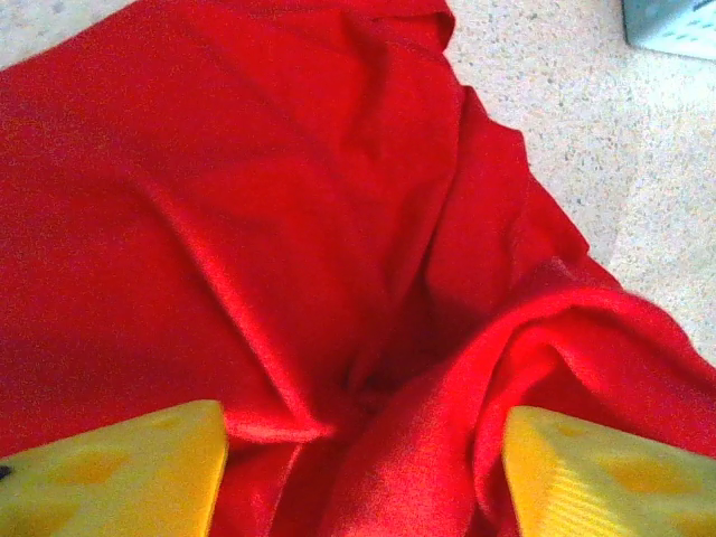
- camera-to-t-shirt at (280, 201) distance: 15.5 cm
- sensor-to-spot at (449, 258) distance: 22.3 cm
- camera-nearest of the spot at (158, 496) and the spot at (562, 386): the spot at (158, 496)
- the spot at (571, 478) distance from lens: 6.7 cm
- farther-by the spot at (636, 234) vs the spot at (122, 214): 19.0 cm
